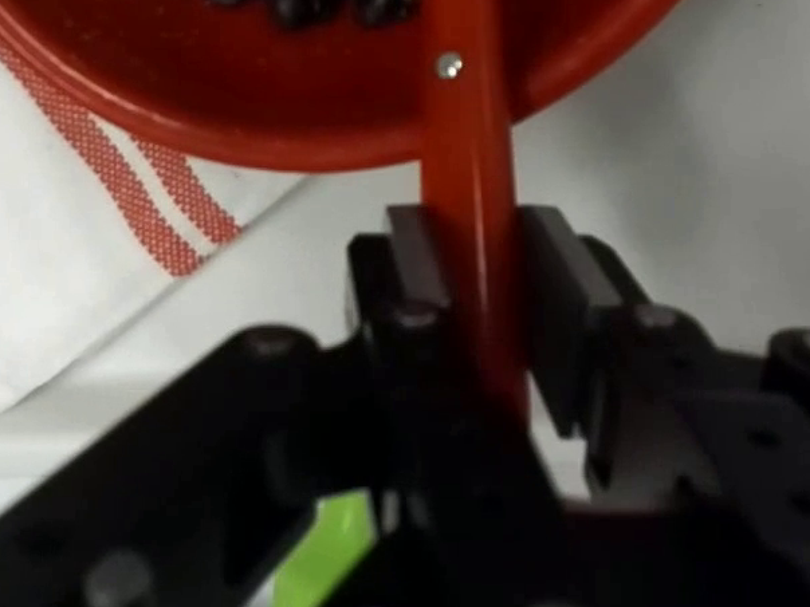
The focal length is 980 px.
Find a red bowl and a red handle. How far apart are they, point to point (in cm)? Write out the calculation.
Red bowl: pixel (255, 95), depth ≈ 20.8 cm
Red handle: pixel (464, 153), depth ≈ 16.5 cm
Gap across the image ≈ 3.9 cm
Depth gap = 20.8 - 16.5 = 4.3 cm
Distance = sqrt(gap across the image^2 + depth gap^2) = sqrt(3.9^2 + 4.3^2) = 5.8 cm
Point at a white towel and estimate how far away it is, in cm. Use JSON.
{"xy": [23, 220], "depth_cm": 27.8}
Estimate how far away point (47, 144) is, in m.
0.269
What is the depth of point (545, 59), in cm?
18.1
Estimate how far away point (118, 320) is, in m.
0.284
